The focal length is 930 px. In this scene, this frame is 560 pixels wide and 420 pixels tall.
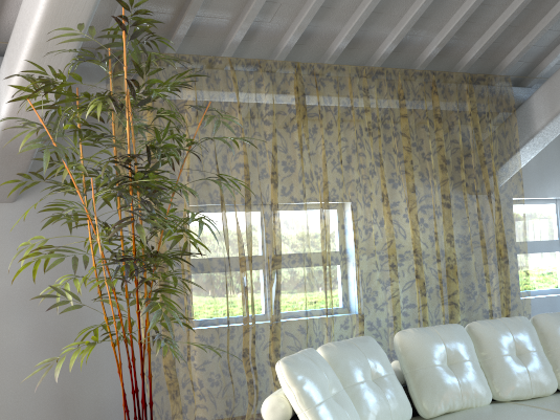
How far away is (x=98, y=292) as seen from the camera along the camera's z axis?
479cm

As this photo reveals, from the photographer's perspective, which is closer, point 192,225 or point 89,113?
point 89,113

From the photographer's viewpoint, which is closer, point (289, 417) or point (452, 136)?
point (289, 417)

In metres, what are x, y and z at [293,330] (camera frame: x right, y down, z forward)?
(0.16, 1.42, 11.17)

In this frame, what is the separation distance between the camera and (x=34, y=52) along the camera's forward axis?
5.07m

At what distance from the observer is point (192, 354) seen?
1100cm

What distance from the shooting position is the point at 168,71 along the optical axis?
36.7 feet

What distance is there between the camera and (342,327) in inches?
445

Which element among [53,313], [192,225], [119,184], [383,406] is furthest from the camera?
[192,225]

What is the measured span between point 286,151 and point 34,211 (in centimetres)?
562

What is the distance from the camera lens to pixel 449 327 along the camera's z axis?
483 centimetres

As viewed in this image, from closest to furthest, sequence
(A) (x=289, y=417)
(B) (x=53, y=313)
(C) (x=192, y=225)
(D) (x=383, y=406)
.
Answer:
(A) (x=289, y=417) < (D) (x=383, y=406) < (B) (x=53, y=313) < (C) (x=192, y=225)

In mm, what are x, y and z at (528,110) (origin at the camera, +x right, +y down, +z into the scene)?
(2083, -836, 7752)

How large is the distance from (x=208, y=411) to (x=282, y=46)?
5565 mm

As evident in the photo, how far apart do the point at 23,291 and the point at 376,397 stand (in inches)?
121

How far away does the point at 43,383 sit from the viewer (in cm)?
647

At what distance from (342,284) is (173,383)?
18.0 feet

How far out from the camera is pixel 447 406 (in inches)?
180

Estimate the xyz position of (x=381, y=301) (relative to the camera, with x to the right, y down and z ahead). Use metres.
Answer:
(1.22, 1.08, 11.26)

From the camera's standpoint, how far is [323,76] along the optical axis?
11.8 meters

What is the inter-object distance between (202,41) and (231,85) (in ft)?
17.0

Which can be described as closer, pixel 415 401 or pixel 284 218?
pixel 415 401

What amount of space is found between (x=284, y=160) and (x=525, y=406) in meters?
7.35
